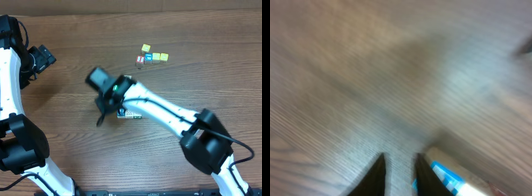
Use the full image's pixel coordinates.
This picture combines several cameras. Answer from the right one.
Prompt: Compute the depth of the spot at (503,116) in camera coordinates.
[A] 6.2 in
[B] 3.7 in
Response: A

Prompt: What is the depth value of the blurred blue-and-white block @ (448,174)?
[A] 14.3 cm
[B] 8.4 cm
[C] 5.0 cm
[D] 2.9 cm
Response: A

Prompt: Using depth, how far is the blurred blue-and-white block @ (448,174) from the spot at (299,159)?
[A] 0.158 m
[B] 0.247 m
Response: A

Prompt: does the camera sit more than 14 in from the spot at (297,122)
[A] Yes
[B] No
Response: B

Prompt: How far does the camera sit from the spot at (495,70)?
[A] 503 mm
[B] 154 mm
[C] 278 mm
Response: B

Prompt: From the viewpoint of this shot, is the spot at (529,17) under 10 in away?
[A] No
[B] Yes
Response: B

